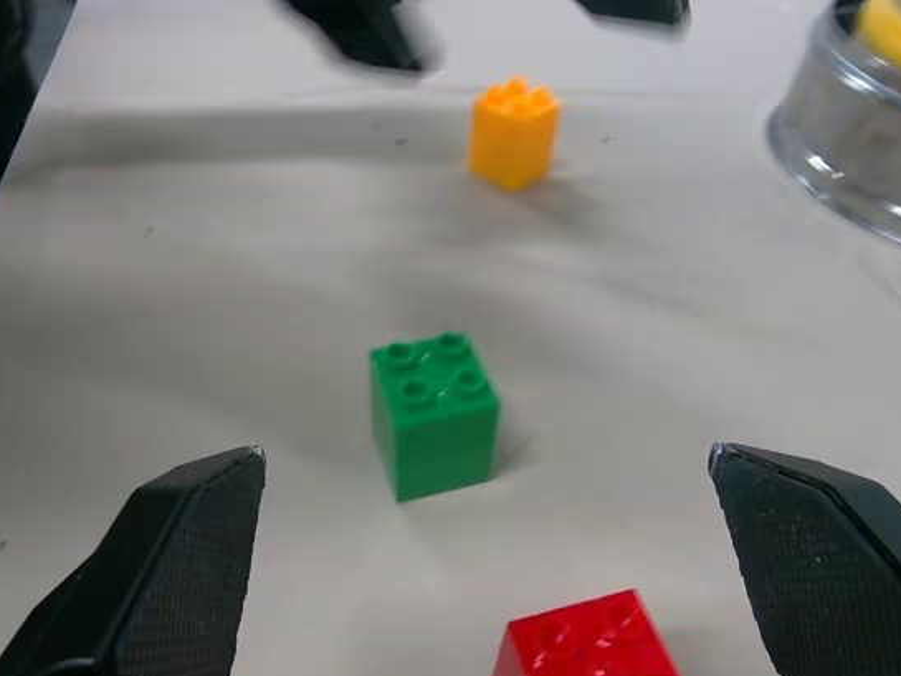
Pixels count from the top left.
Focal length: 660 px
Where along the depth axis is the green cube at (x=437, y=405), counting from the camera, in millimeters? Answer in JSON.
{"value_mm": 176}
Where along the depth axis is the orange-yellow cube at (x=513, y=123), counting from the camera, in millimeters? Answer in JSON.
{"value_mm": 287}
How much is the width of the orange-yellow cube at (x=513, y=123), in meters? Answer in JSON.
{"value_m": 0.038}
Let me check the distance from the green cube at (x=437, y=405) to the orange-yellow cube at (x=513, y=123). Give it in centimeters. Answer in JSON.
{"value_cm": 17.0}
